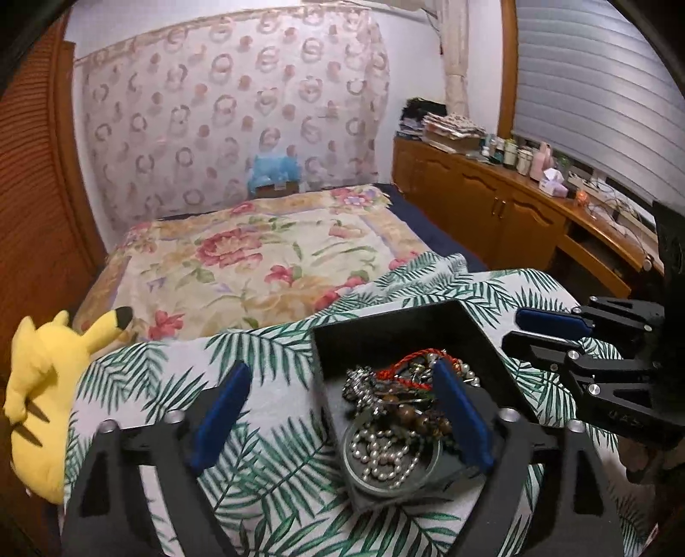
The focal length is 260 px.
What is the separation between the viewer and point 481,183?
1.242 metres

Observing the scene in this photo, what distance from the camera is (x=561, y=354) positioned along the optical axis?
0.347 feet

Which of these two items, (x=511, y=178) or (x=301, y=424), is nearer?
(x=301, y=424)

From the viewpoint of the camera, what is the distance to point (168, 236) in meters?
0.983

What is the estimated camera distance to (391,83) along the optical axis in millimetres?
1560

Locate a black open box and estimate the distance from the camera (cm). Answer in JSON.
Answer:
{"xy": [385, 332], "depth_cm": 20.3}

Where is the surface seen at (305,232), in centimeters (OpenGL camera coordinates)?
(-14.5, 23.2, -100.6)

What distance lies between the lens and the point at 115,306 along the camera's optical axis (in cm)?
59.3

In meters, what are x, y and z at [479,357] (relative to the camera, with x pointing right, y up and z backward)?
(0.109, -0.052, -0.185)

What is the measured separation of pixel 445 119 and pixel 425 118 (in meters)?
0.152

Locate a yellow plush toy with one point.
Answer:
(39, 394)

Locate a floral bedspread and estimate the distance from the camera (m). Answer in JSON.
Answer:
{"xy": [257, 257], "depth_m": 0.866}

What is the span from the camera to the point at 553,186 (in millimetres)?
879

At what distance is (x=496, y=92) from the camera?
3.924 ft

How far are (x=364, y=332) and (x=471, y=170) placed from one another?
4.935ft

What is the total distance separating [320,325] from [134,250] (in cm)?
111.7

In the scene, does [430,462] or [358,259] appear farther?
[358,259]

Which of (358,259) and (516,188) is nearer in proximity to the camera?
(358,259)

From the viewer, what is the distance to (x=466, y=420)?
74 millimetres

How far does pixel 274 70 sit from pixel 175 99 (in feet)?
2.310

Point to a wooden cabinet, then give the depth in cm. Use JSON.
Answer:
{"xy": [514, 206], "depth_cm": 107.8}

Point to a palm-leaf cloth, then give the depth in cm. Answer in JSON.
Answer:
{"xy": [266, 356], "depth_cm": 23.1}

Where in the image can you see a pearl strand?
(383, 456)
